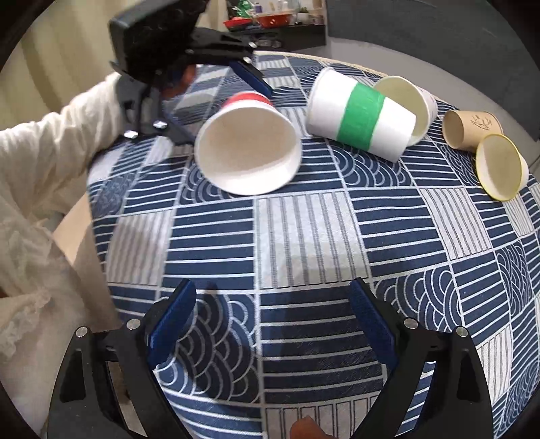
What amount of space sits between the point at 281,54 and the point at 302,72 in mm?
209

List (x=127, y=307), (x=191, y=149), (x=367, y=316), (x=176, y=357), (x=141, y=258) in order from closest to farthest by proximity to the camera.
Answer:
1. (x=367, y=316)
2. (x=176, y=357)
3. (x=127, y=307)
4. (x=141, y=258)
5. (x=191, y=149)

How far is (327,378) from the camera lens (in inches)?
3.61

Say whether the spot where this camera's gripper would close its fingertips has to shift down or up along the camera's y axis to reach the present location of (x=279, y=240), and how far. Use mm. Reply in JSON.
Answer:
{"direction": "up", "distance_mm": 26}

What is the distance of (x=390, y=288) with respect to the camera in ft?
0.374

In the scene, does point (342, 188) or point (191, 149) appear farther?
point (191, 149)

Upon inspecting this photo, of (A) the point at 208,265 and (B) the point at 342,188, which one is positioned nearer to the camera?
(A) the point at 208,265

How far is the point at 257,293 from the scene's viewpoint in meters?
0.126

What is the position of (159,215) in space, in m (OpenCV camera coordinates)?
(-0.101, -0.009, 0.172)

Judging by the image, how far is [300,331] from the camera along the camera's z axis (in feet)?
0.360

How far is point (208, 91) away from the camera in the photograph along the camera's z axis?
32.4 cm

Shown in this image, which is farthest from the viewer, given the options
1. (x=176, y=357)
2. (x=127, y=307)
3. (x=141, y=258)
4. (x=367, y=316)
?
(x=141, y=258)

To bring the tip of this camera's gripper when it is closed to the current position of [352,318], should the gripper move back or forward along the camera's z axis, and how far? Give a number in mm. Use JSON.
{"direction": "back", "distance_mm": 20}

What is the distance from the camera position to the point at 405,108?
147mm

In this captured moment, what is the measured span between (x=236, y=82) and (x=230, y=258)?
352mm

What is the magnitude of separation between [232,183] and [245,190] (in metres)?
0.012

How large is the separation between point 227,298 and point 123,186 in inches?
7.69

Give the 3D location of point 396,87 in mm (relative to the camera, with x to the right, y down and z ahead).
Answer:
(125, -135, 142)

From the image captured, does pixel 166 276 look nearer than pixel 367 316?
No

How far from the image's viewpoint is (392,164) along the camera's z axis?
0.554ft

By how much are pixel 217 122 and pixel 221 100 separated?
0.215 metres

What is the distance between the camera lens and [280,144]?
144mm

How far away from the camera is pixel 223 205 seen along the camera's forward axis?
0.166m

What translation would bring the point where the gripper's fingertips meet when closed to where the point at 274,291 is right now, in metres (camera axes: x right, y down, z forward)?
(0.002, 0.005, -0.004)

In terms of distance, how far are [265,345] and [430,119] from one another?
23.6 centimetres

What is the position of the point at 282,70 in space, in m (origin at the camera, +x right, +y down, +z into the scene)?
(0.027, -0.315, 0.338)

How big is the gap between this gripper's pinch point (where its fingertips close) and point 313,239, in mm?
41
